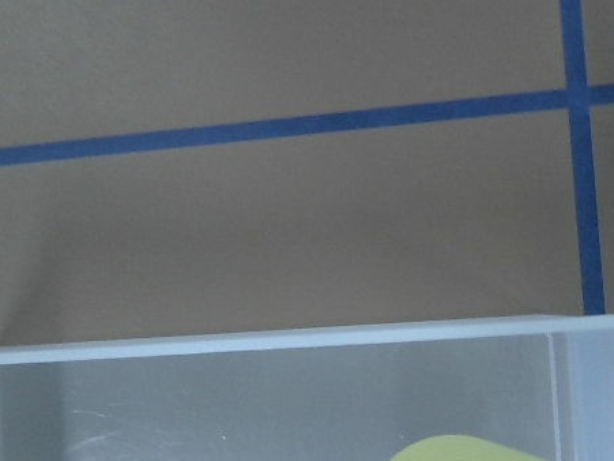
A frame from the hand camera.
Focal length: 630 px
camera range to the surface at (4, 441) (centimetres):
26.9
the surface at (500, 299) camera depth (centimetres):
26.3
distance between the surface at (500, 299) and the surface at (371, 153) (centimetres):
8.1
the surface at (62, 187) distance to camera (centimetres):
27.2
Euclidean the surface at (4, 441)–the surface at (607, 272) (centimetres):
26.4
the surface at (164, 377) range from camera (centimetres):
26.8
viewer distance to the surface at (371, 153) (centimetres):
26.5
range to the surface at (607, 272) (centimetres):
26.1
